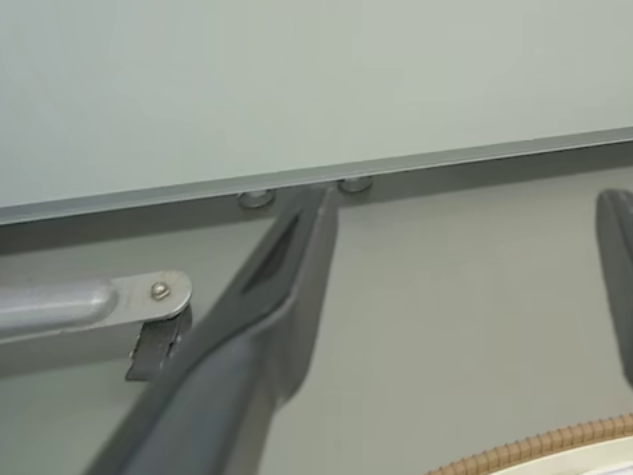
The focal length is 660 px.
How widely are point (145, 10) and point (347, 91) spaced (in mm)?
174

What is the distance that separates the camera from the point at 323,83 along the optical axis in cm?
57.2

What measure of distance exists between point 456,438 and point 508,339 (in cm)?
10.6

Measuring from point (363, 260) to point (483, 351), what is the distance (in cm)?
15.3

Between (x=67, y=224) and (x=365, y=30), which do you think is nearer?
(x=365, y=30)

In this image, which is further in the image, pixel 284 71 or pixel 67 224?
pixel 67 224

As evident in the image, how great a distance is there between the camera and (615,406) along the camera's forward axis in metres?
0.525

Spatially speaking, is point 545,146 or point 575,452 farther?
point 545,146

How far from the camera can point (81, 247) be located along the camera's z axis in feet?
2.332

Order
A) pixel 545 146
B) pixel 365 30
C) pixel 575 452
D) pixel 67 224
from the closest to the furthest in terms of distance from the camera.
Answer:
pixel 575 452, pixel 365 30, pixel 545 146, pixel 67 224

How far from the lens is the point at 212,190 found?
648 mm

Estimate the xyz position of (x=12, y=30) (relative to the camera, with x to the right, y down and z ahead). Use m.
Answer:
(-0.218, -0.153, 0.512)

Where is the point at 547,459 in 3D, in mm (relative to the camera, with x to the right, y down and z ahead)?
(134, 130, 372)

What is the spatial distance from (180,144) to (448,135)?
24.8cm

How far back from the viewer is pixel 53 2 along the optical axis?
0.499 metres

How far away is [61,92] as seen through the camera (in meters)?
0.556

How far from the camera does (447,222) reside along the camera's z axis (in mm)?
684

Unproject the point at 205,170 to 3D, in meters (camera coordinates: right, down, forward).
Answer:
(-0.097, -0.063, 0.629)

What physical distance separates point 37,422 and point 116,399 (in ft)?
0.199

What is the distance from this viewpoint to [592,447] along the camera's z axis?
0.372m

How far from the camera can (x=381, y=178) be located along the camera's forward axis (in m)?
0.741

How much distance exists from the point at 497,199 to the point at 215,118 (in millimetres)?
315

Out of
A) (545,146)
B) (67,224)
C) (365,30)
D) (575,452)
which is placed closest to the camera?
(575,452)
